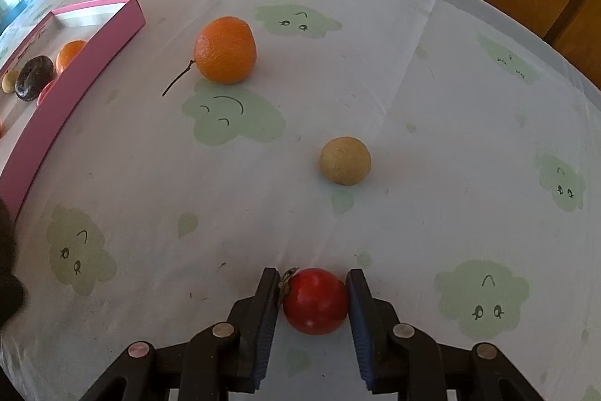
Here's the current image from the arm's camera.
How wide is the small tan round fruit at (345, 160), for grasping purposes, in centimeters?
It measures about 2.6 centimeters.
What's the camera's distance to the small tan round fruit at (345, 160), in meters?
Looks like 0.130 meters.
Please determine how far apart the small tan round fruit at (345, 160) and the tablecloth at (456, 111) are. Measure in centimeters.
Roughly 9.8 centimeters in a straight line.
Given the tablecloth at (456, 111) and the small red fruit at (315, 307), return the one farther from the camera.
The tablecloth, it's more distant.
